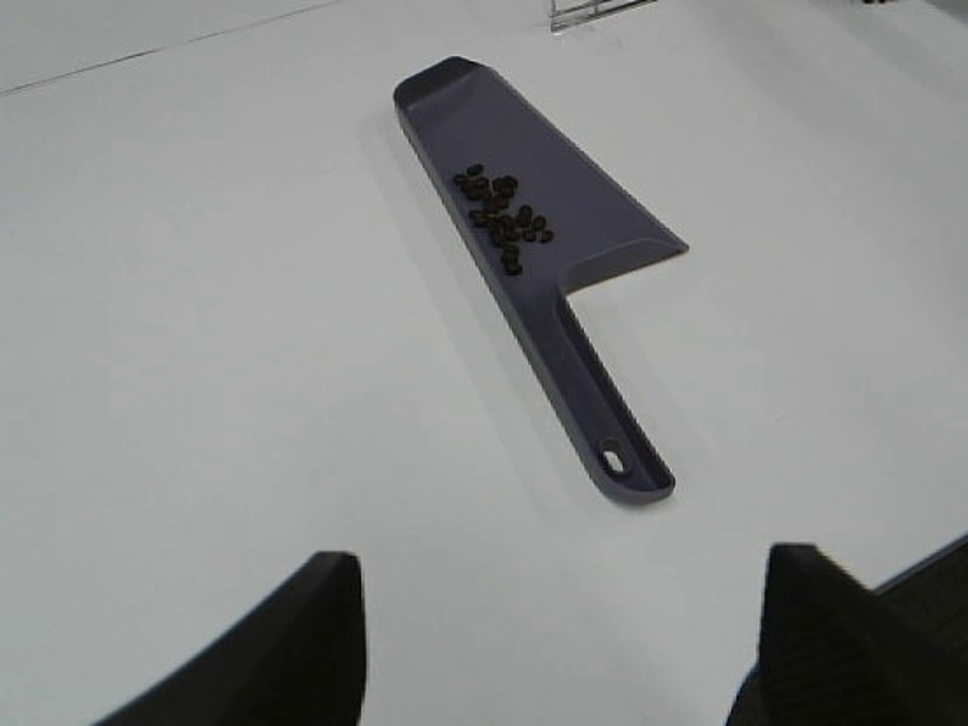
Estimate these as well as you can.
The distance between the camera and the dustpan located at (546, 230) comes out to 17 inches.
